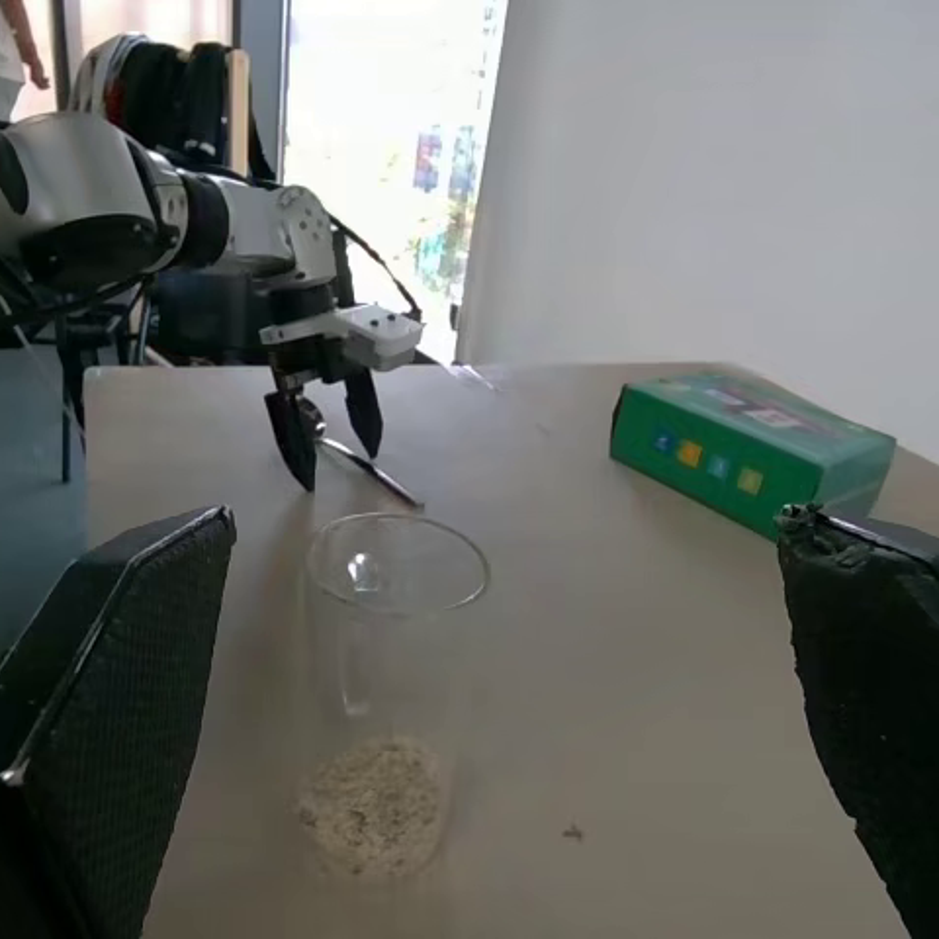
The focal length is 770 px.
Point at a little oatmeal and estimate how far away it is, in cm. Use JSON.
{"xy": [376, 803], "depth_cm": 31.8}
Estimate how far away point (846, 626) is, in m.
0.081
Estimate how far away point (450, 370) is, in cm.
84.5
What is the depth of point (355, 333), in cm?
51.4
